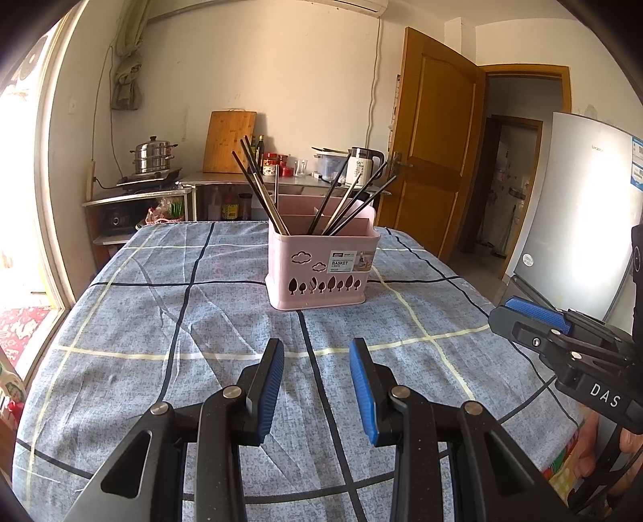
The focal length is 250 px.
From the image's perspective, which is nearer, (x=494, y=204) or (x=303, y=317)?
(x=303, y=317)

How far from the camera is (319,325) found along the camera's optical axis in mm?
318

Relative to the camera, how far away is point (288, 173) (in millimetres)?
1501

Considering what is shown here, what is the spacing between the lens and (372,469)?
162 mm

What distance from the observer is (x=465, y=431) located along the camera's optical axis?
0.182ft

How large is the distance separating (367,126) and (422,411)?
1918mm

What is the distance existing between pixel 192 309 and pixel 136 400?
154mm

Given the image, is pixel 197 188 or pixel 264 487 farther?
pixel 197 188

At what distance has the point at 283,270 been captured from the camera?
318 mm

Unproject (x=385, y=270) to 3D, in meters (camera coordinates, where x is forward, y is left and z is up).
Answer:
(0.474, -0.131, 0.020)

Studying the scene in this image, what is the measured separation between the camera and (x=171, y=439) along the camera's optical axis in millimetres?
55

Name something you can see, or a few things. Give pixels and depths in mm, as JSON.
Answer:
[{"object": "pink utensil basket", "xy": [321, 270], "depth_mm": 332}, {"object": "checked tablecloth", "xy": [168, 321], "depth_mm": 277}]

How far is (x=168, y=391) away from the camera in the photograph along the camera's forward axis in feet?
0.64

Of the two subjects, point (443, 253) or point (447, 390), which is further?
point (443, 253)

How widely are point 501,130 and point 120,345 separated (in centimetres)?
391.1

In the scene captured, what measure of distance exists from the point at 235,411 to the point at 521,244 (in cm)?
309.0

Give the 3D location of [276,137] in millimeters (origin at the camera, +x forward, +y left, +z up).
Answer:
(1460, 285, 975)

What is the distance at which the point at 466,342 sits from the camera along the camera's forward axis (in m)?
0.31
